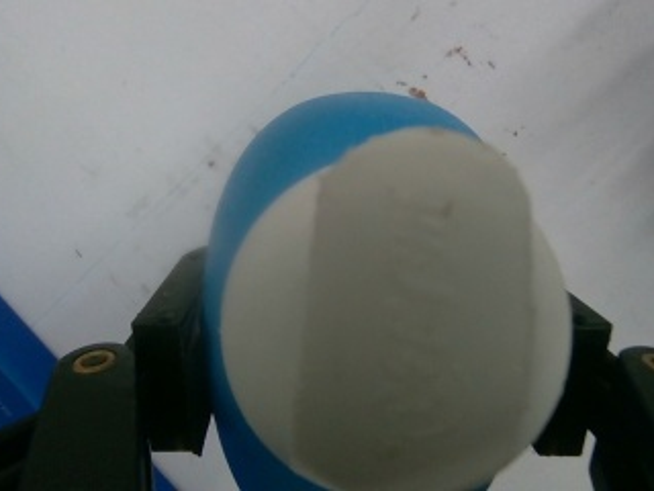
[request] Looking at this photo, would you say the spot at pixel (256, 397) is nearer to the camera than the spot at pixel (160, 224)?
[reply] Yep
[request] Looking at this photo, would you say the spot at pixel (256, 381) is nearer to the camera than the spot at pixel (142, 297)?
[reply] Yep
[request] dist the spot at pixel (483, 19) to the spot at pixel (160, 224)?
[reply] 21.9 cm
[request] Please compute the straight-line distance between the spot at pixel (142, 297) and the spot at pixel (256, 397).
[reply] 21.4 cm
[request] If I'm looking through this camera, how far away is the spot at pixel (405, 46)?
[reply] 25.6 cm
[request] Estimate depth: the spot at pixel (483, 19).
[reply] 25.6 cm
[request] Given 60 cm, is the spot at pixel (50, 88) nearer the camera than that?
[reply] Yep
